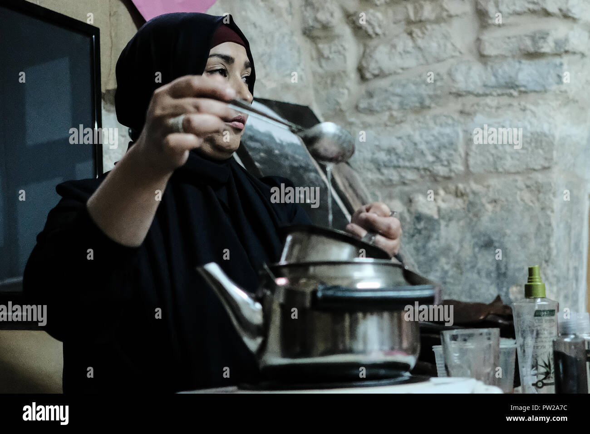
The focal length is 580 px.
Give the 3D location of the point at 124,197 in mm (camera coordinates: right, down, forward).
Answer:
(-186, -21, 634)

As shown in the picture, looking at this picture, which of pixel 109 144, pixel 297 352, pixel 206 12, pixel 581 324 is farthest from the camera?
pixel 206 12

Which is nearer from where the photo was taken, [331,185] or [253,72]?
[253,72]

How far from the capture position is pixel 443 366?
852 millimetres

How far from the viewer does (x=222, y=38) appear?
1024 millimetres

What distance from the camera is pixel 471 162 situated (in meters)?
1.49

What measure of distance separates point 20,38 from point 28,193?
27 cm

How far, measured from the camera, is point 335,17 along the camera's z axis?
1.65 m

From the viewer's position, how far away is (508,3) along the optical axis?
1461 mm

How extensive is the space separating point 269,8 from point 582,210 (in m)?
0.99

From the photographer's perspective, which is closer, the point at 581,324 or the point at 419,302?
the point at 419,302

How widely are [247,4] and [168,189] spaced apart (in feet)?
2.45

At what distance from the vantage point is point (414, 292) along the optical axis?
0.54 meters

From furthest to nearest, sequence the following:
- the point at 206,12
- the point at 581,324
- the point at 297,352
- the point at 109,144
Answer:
1. the point at 206,12
2. the point at 109,144
3. the point at 581,324
4. the point at 297,352

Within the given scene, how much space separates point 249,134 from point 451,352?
0.86 metres

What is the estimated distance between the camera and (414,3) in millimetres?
1568

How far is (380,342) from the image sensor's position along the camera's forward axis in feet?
1.80

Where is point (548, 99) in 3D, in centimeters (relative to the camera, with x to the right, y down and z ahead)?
(63, -29, 144)

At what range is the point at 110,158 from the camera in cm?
125

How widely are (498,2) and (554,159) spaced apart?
423mm

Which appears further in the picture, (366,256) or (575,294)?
(575,294)

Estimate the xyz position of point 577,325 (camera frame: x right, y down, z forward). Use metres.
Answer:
(0.40, 0.16, 0.83)

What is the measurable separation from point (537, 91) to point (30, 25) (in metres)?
1.14
